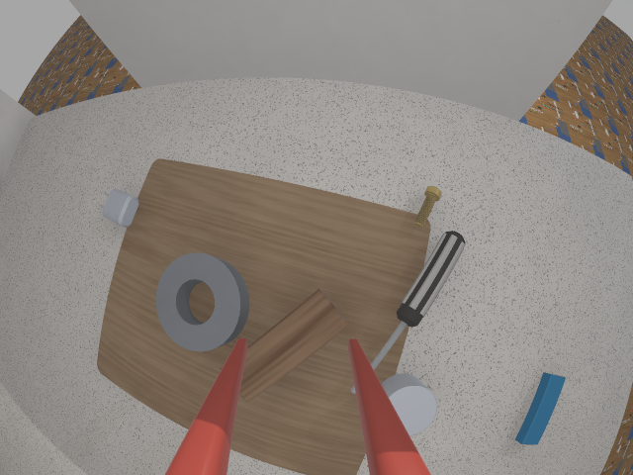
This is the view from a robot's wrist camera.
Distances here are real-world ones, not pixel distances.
The distance of pixel x=268, y=292 from pixel x=468, y=334 is about 15 centimetres.
The scene depth at the bolt at x=427, y=205 is 18 centimetres.
Measured in 3D, the distance from pixel x=227, y=42 to the block at x=540, y=409 is 76 centimetres.
The distance between the lens and the plug at x=120, y=207 is 20 centimetres.
In this image, the depth of the cylinder at x=411, y=402 is roughly 14 centimetres.
